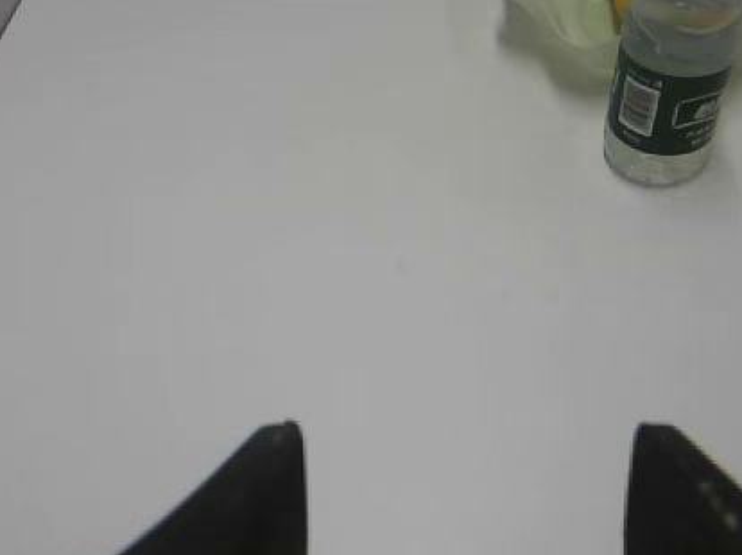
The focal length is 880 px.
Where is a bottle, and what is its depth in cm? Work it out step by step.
Pixel: (685, 18)
Endpoints: (630, 1), (740, 30)
Span in pixels = sqrt((740 - 630)**2 + (30 - 1)**2) = 114 px
Physical span ~ 5.3 cm
Depth = focal length * physical span / span in pixels = 880 * 5.3 / 114 = 40.9 cm
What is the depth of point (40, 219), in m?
0.476
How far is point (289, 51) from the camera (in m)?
0.577
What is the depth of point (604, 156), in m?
0.499
